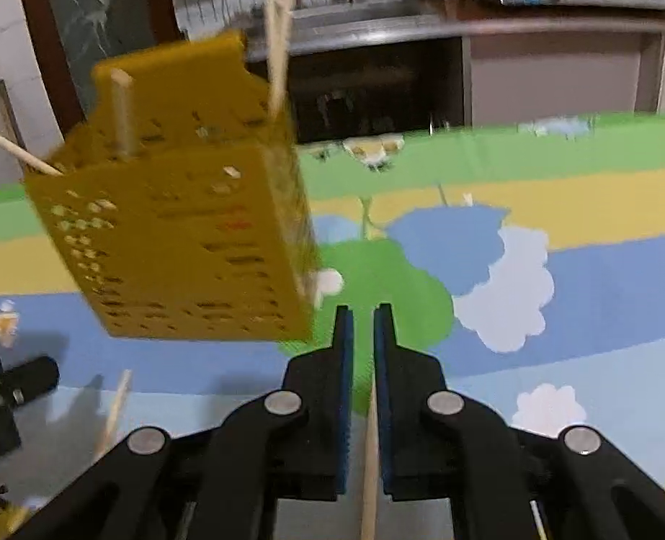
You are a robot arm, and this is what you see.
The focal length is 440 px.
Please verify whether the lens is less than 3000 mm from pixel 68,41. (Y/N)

Y

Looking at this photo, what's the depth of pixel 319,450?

75 mm

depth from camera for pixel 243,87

240 mm

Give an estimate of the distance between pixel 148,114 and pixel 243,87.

67 mm

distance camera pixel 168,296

253 mm

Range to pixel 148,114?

253 mm

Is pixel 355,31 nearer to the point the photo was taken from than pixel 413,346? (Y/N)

N

